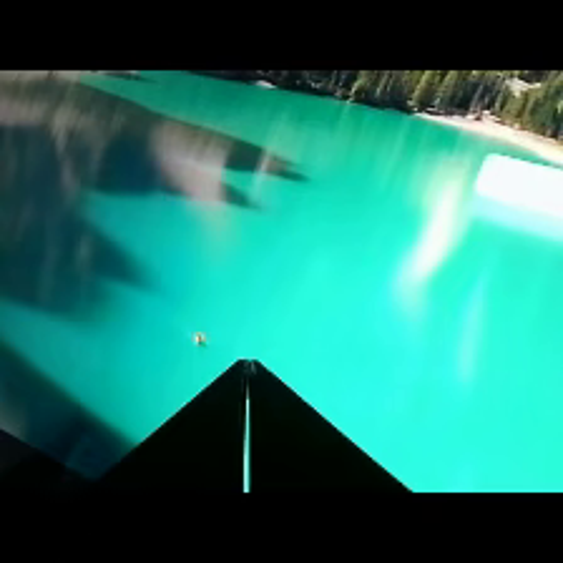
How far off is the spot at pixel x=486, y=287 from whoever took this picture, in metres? 0.354m.
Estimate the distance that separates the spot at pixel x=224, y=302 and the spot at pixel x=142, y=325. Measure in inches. 2.6in.
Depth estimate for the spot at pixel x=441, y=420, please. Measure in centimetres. 33.4cm.
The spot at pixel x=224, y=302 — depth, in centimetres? 39.7cm.
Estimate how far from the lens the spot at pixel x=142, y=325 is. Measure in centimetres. 41.5cm.
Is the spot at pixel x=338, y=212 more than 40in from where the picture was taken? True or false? False.
